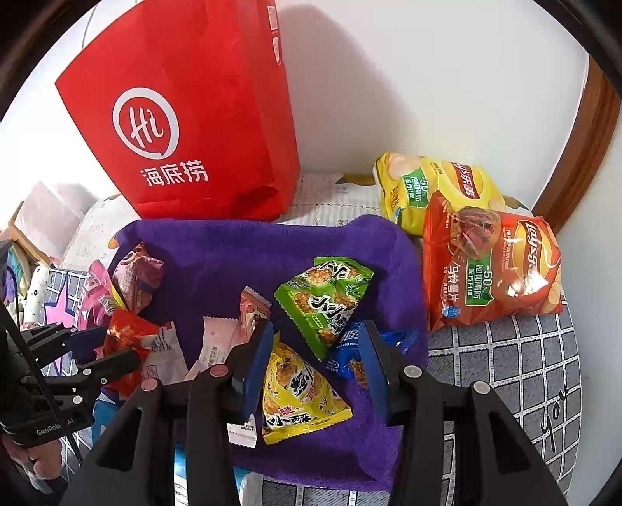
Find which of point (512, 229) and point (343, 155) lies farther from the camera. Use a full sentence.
Between point (512, 229) and point (343, 155), the greater distance from the camera belongs to point (343, 155).
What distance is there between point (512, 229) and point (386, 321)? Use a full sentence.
The actual distance between point (512, 229) and point (386, 321) is close to 14.8 cm.
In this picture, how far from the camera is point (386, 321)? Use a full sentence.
Relative to the camera, point (386, 321) sits at a depth of 17.4 cm.
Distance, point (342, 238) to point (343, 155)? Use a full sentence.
The distance from point (342, 238) to point (343, 155) is 15.5 cm.
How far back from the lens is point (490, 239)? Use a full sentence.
Along the camera's viewing axis, point (490, 239) is 16.5 cm out.
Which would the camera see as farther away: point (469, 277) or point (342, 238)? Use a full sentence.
Of the pair point (469, 277) and point (342, 238), the one farther out is point (342, 238).
